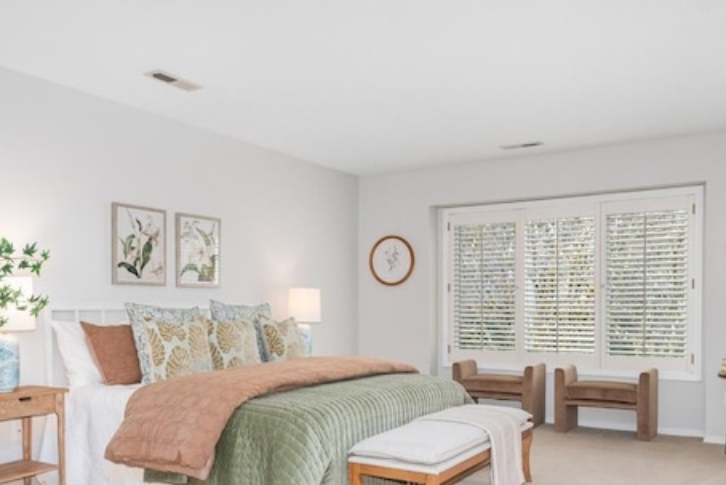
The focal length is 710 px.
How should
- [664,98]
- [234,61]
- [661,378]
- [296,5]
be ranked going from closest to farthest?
[296,5], [234,61], [664,98], [661,378]

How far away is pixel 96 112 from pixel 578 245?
165 inches

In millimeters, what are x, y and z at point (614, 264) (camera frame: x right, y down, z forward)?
(2208, 199, 6223)

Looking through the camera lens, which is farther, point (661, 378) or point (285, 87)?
point (661, 378)

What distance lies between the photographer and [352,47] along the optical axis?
3802mm

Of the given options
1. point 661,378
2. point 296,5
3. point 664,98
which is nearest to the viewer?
point 296,5

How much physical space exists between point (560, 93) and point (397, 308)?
10.6ft

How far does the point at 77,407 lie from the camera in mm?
4116

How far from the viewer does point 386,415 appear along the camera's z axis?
12.2ft

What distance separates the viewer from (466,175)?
22.7ft

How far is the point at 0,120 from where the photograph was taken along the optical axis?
4148 millimetres

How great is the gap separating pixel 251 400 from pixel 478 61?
7.34 feet

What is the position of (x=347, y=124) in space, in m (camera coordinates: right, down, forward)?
(-0.12, -0.90, 5.42)

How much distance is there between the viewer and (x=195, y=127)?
5.51 m

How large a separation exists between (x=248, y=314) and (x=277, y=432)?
2161 millimetres

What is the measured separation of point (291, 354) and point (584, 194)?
9.98 ft

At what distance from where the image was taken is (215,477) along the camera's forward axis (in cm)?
338

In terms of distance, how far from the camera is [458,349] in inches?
277

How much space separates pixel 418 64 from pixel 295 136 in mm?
1962

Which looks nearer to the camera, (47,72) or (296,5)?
(296,5)

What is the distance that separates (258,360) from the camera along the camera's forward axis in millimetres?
4854

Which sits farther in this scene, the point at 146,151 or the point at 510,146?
the point at 510,146

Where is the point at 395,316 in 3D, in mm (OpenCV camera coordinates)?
(337, 760, 7260)
